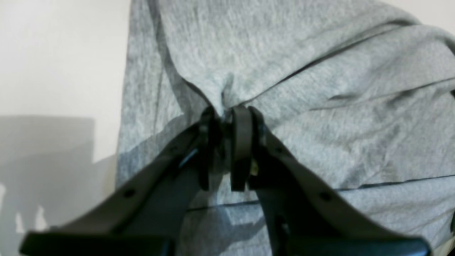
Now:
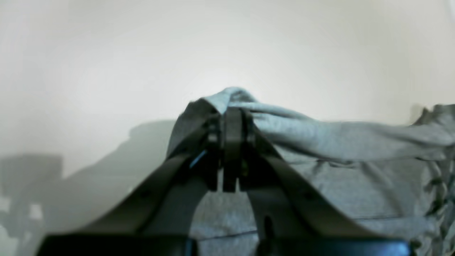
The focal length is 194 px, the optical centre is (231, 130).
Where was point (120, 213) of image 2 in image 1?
on the gripper
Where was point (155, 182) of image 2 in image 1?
on the gripper
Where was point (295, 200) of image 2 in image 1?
on the gripper
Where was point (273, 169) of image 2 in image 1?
on the gripper
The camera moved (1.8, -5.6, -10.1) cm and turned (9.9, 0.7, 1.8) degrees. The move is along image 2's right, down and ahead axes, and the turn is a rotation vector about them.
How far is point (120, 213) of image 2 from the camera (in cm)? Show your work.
In image 1: it moves with the camera, so can't triangulate
Estimated depth: about 5.4 cm
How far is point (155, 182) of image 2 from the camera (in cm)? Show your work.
In image 1: it moves with the camera, so can't triangulate
Estimated depth: about 6.7 cm
